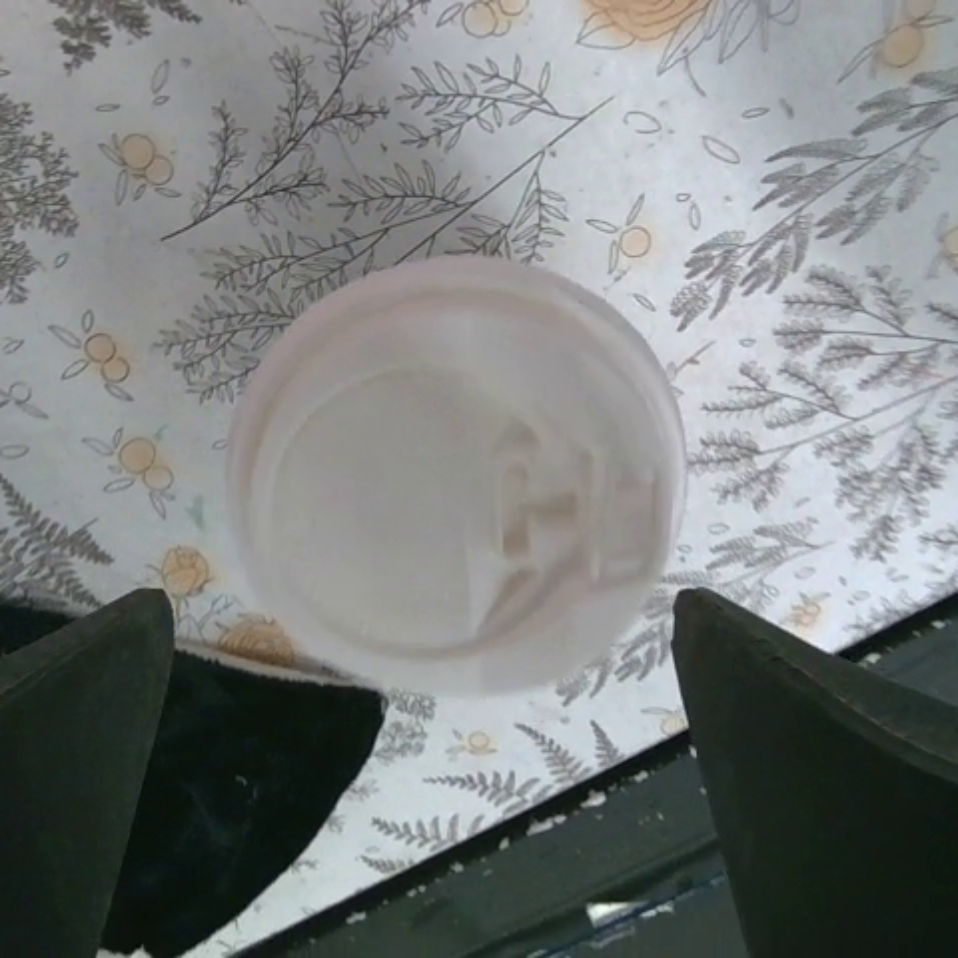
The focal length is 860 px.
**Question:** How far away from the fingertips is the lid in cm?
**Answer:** 3cm

